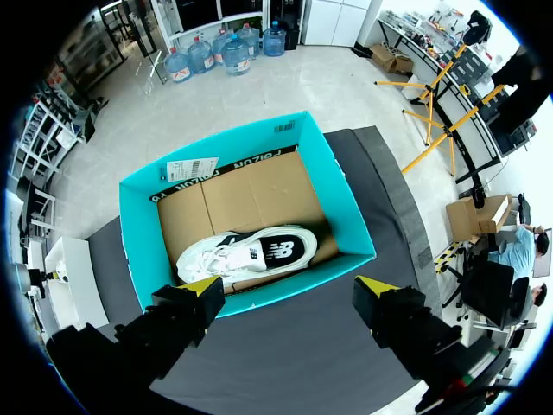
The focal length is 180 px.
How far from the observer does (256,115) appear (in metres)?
1.37

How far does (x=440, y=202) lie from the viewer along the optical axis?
1341mm

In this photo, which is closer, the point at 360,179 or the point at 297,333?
the point at 297,333

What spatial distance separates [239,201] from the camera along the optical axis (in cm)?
40.7

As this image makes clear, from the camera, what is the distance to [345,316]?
37.3cm

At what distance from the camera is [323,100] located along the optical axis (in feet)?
4.81

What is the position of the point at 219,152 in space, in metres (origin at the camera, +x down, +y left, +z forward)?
(-0.118, 0.138, 0.324)

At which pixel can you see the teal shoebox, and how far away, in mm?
[137,233], 268 mm

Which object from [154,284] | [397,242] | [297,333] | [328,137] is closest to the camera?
[154,284]

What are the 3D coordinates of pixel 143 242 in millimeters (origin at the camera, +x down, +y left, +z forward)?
(60, 299, 278)

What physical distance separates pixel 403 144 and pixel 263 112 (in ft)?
4.42

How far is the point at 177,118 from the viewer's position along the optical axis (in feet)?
4.33

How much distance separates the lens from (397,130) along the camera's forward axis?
4.802ft

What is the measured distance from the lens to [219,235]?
0.35 m

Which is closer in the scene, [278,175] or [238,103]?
[278,175]

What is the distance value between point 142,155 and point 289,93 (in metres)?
1.52

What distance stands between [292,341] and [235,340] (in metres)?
0.14

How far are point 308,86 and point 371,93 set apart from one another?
739 mm
